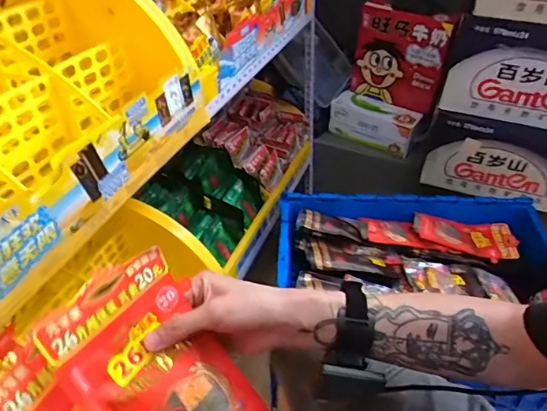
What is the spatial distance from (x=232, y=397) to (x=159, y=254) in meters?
0.150

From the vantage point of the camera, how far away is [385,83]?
1.400 metres

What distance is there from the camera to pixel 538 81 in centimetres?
102.3

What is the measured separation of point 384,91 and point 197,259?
2.756 ft

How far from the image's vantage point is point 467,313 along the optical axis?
425 mm

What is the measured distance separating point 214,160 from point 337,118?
1.652 feet

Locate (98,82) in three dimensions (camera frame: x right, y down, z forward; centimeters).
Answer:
(-25.5, -17.9, 65.1)

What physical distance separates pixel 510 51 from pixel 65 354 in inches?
42.15

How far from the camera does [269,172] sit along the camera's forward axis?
123.5 centimetres

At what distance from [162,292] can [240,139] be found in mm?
851

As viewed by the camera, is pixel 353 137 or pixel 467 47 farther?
pixel 353 137

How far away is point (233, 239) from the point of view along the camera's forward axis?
105.0cm

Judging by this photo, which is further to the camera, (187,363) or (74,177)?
(74,177)

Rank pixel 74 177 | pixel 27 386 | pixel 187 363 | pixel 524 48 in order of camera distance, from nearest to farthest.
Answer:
pixel 27 386 → pixel 187 363 → pixel 74 177 → pixel 524 48

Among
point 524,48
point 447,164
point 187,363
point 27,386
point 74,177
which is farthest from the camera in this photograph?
point 447,164

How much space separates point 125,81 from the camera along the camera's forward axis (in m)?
0.716

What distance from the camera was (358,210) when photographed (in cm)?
109.8

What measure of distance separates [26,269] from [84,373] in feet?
0.479

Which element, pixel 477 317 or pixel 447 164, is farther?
pixel 447 164

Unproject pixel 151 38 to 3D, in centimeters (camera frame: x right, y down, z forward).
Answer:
(-18.2, -24.8, 66.1)

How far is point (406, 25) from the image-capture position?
1283 mm

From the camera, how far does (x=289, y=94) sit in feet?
4.625

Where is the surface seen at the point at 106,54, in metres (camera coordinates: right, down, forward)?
(-0.243, -0.219, 0.650)
